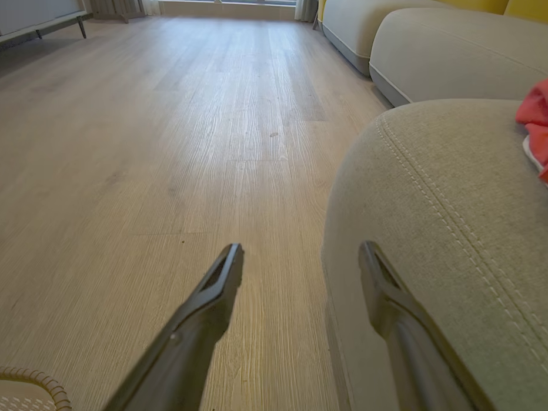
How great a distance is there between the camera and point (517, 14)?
1.131 m

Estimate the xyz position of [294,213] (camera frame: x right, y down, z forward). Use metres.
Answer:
(0.050, 0.020, 0.687)

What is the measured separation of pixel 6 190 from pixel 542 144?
103.6 centimetres

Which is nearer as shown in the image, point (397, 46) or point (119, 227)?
point (119, 227)

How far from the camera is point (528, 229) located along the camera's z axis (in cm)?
13.9

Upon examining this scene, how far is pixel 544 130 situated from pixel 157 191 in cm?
75.2

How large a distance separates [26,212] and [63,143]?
34.3 centimetres

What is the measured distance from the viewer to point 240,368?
42.7cm

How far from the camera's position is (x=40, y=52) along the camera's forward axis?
185.6cm

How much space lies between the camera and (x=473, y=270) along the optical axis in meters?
0.143

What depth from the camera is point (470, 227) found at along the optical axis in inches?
6.19

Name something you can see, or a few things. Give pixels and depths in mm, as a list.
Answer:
- floor (157, 139): 974 mm
- seat (452, 257): 156 mm

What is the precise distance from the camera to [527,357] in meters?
0.108

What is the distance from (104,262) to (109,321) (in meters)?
0.138

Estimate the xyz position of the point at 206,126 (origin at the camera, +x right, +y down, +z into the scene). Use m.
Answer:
(-0.237, -0.282, 1.055)

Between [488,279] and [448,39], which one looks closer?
[488,279]

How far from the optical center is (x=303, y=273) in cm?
55.4

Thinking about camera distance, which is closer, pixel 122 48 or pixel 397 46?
pixel 397 46
